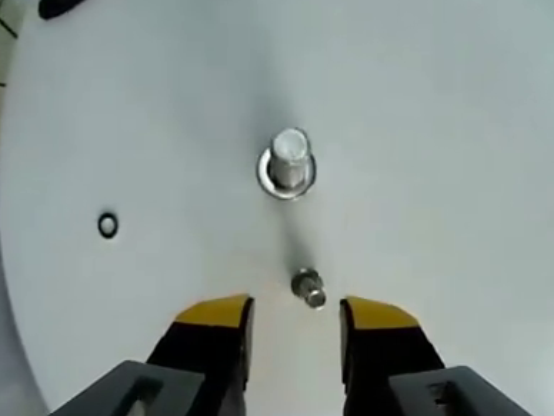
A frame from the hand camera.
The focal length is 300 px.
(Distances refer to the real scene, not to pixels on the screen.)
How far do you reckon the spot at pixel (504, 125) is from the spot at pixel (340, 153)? 15.4 cm.
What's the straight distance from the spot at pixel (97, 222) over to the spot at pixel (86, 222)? 1.1 cm.
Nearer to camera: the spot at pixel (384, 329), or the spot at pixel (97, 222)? The spot at pixel (384, 329).
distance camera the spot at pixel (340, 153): 19.5 cm.
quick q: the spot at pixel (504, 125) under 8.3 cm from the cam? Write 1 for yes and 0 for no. 0
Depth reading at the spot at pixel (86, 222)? 19.2 cm.
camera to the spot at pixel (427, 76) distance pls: 20.2 cm.
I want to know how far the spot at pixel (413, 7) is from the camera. 21.0 cm.
